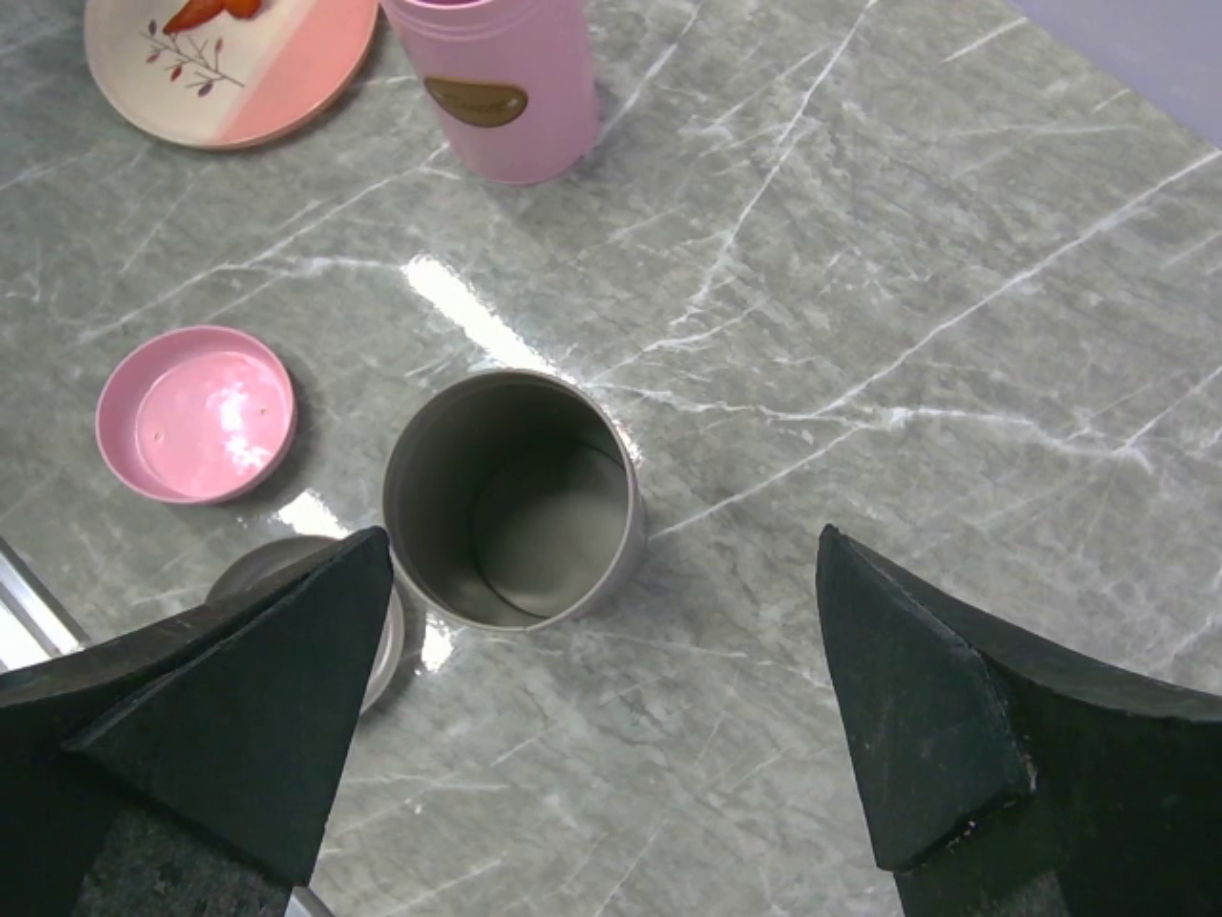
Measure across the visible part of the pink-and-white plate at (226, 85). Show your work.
True size ≈ 18.6 cm
Opposite edges: (92, 74), (354, 74)
Size in pixels = 354 − 92 = 262 px
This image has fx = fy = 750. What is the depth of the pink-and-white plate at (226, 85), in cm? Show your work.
Distance from the camera = focal length × true size / size in pixels = 750 × 18.6 / 262 = 53.2 cm
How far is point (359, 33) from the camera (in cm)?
50.8
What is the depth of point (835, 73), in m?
0.497
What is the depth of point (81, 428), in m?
0.482
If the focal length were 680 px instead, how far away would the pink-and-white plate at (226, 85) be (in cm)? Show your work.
Distance from the camera = focal length × true size / size in pixels = 680 × 18.6 / 262 = 48.3 cm
